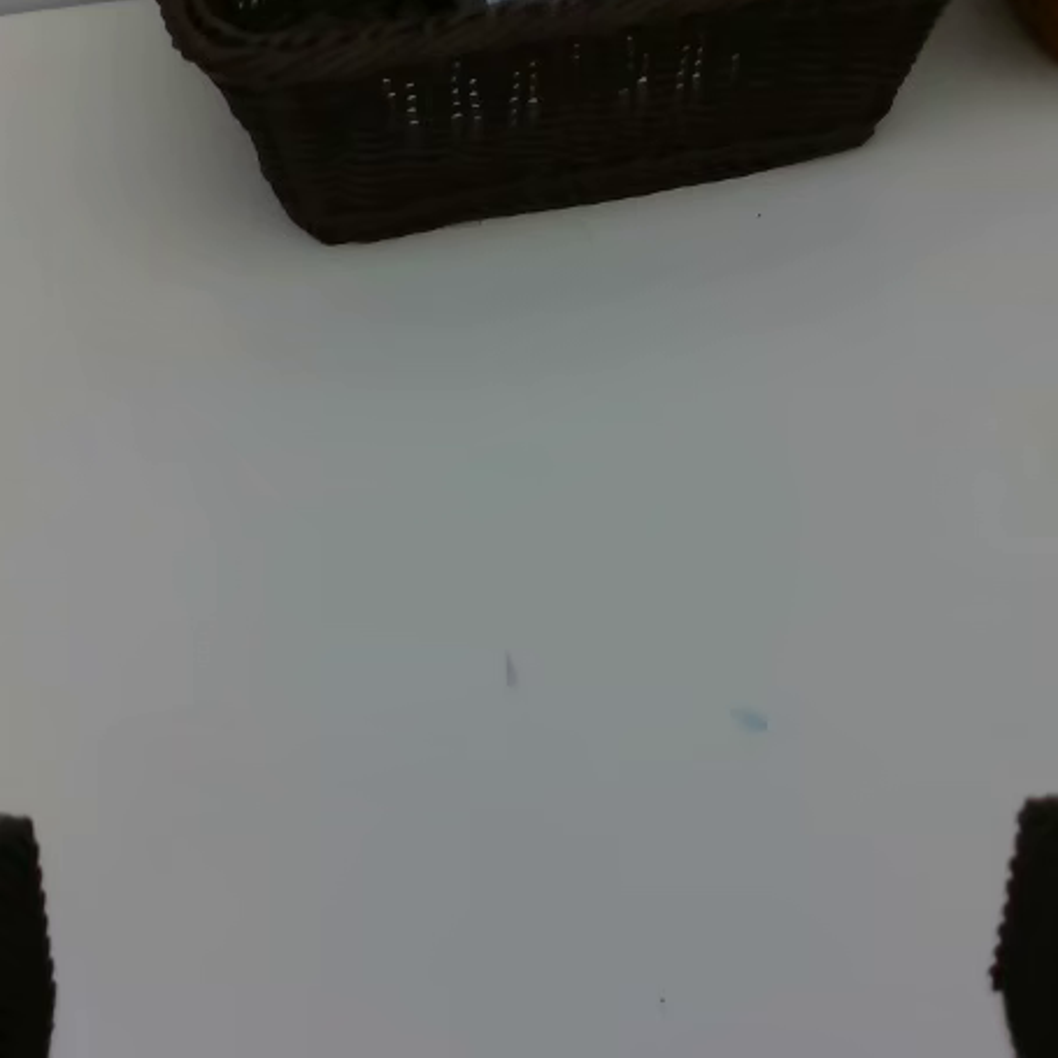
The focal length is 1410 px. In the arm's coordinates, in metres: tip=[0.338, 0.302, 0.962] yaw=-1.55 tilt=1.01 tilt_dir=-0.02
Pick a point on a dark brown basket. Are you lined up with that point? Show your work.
Dark brown basket: pixel (563, 94)
Spot straight below the gripper: below the image
Offset right in the image ≈ 0.039 m
Offset up in the image ≈ 0.354 m
Image right, in the arm's axes = (cos(yaw), sin(yaw)) = (cos(-1.55), sin(-1.55)) = (0.021, -1.000)
Image up, in the arm's axes = (-sin(yaw), cos(yaw)) = (1.000, 0.021)
Move = offset right × image right + offset up × image up = 0.039 × (0.021, -1.000) + 0.354 × (1.000, 0.021) = (0.355, -0.032) m
New position = tip + move = (0.338, 0.302) + (0.355, -0.032) = (0.693, 0.270) m
Length of the move = √(0.355² + (-0.032)²) = 0.356 m
Lined up (within 0.02 m)? 0.356 ≥ 0.02, so no
